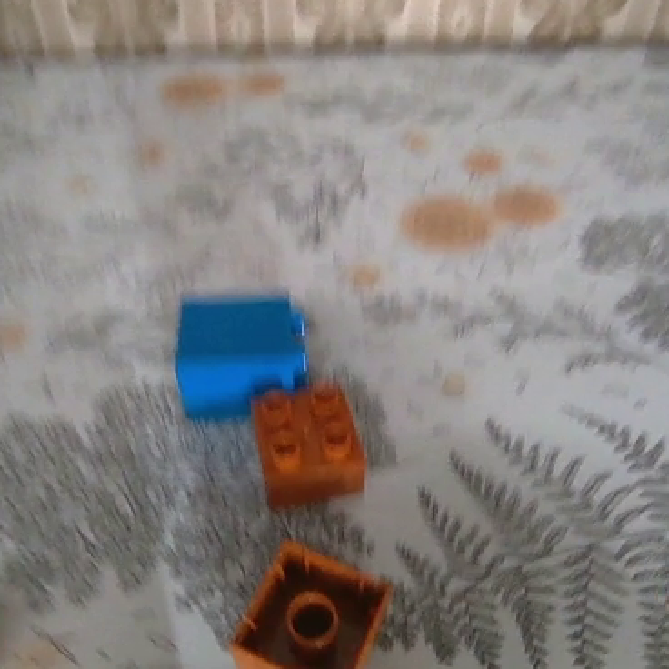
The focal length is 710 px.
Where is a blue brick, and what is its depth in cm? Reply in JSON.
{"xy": [240, 351], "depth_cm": 23.4}
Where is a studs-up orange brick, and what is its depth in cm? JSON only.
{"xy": [309, 448], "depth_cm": 22.1}
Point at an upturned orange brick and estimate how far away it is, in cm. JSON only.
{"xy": [309, 624], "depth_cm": 18.7}
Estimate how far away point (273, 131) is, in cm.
38.4
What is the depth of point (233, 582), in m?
0.212
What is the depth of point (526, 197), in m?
0.342
